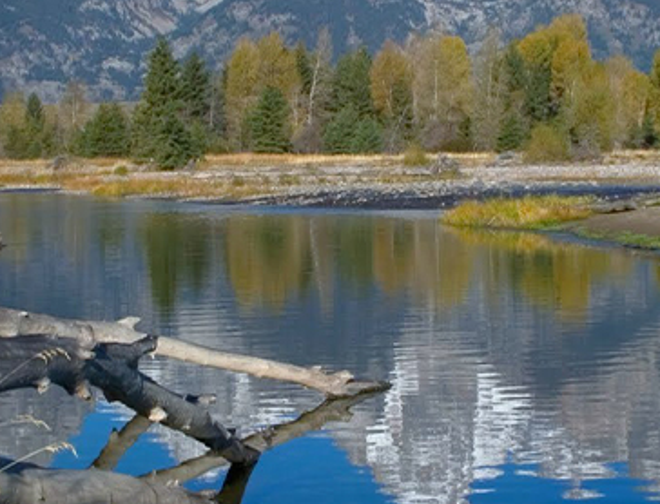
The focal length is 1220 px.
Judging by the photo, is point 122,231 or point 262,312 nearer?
point 262,312

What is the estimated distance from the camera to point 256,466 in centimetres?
1167

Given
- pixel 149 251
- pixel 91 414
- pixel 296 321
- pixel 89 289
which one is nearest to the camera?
pixel 91 414

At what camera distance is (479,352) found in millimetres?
17590

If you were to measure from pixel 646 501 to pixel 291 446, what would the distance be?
3.73 meters

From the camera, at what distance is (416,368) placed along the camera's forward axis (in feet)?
53.9

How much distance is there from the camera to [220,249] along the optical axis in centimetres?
3450

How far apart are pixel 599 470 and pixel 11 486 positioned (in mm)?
5902

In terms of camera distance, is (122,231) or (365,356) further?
(122,231)

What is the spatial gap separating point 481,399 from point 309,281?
12.3m

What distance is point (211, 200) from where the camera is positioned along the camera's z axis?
6156 cm

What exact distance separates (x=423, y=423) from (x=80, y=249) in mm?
23288

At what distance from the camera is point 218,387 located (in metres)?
15.4

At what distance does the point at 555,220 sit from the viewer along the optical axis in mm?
41398

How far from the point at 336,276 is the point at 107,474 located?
18.9 metres

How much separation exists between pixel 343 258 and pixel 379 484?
20.7m

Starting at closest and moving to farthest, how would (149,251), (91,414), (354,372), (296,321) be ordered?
1. (91,414)
2. (354,372)
3. (296,321)
4. (149,251)

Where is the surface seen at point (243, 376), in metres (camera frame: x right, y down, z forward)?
(-1.13, 1.63, 16.13)

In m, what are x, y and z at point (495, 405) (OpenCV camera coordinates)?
(1.91, 1.76, 14.05)

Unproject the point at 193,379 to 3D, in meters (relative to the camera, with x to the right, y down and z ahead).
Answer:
(-1.77, 1.65, 15.82)

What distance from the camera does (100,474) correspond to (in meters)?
8.45

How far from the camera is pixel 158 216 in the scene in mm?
49741

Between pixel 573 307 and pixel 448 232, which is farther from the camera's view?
pixel 448 232
